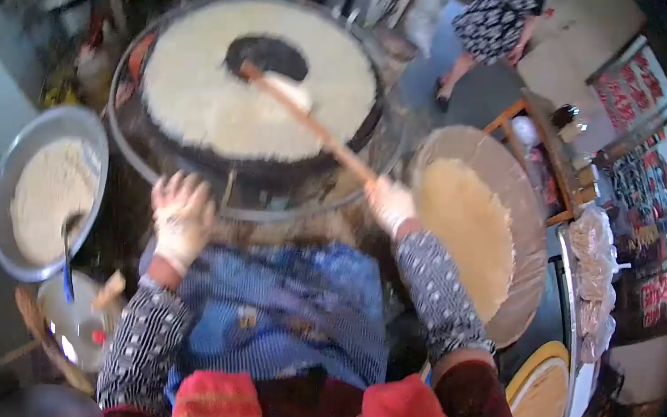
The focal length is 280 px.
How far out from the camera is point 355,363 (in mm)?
458

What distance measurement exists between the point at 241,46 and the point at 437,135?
645mm

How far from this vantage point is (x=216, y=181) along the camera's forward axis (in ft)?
1.654

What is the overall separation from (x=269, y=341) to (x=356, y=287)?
249mm

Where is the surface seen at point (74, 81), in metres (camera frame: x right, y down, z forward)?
(-1.086, -0.570, 0.679)

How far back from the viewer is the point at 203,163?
1.619 ft

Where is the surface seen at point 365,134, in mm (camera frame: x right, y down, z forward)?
(76, -171, 620)

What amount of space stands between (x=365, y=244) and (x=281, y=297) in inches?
24.55

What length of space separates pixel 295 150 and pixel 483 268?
0.880 metres

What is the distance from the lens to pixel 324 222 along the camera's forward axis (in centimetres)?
108.6

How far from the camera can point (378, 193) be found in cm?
52.8

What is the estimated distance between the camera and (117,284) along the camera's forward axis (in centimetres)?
33.2

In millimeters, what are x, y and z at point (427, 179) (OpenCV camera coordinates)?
(368, -111, 1020)

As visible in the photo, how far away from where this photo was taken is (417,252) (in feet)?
1.446

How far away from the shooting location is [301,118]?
21.79 inches

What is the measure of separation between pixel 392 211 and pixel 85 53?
4.330 feet

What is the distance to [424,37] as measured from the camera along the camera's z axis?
1538 millimetres
